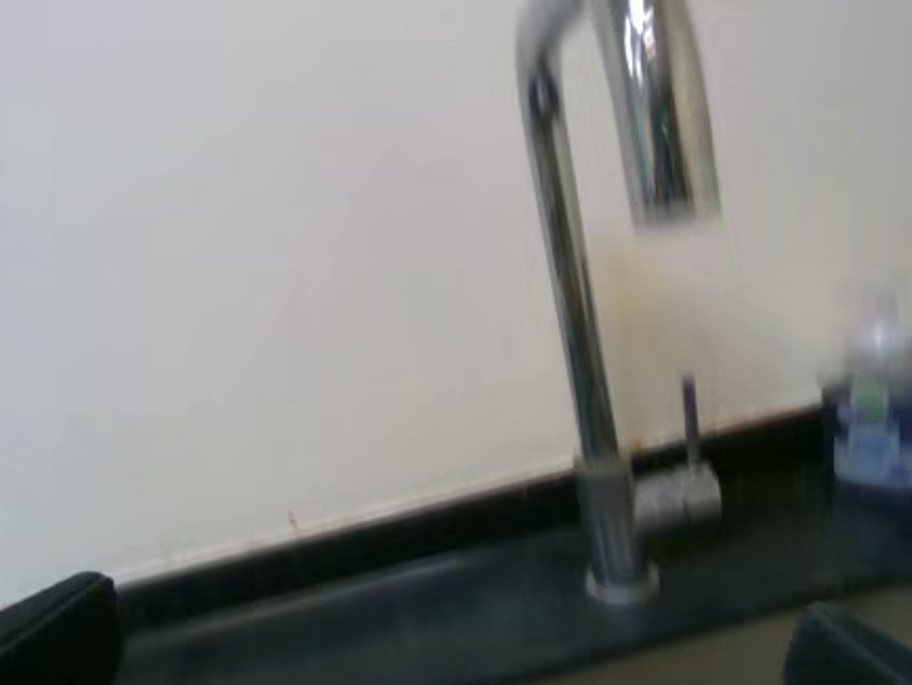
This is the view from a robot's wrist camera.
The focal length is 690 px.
How far is it, along the gripper's heading, from the fingertips to the small blue bottle at (881,431) (millimetres)? Answer in JSON. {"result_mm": 315}
Tell me how far the end effector's fingertips are from the chrome faucet at (574,297). Answer in millimetres. Answer in JSON. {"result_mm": 319}
Camera view: the small blue bottle at (881,431) left or right of the gripper? Answer in JSON. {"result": "right"}
